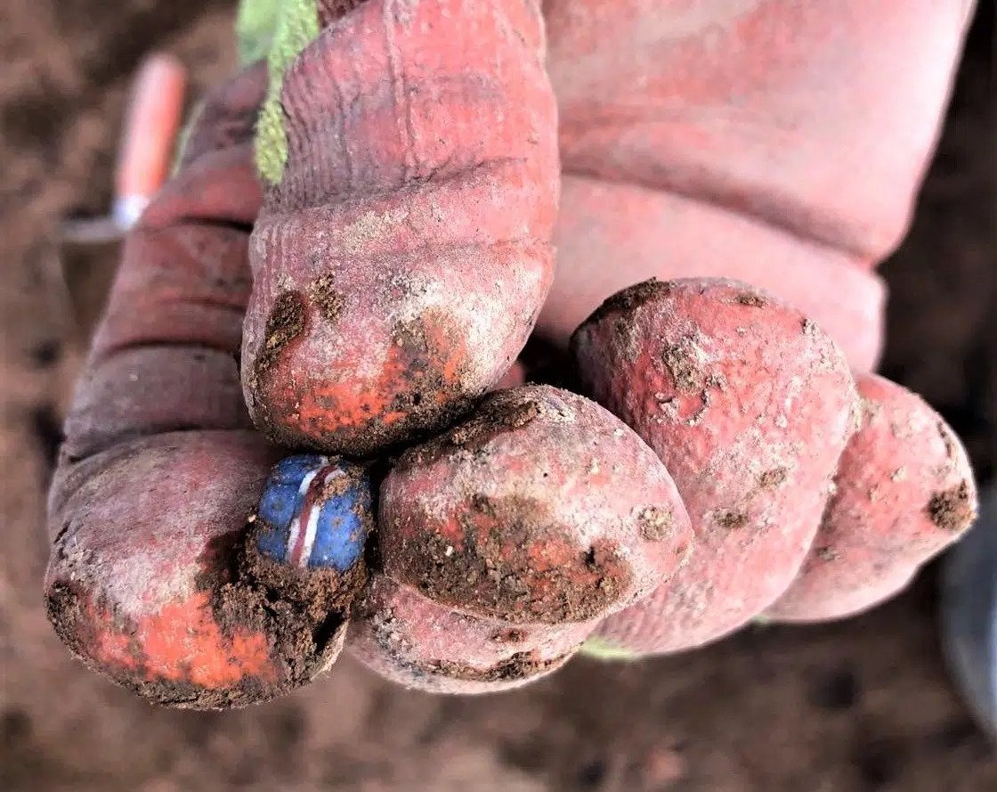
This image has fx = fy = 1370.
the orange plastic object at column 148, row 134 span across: 1.2 in
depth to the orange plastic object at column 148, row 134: 32.2 in
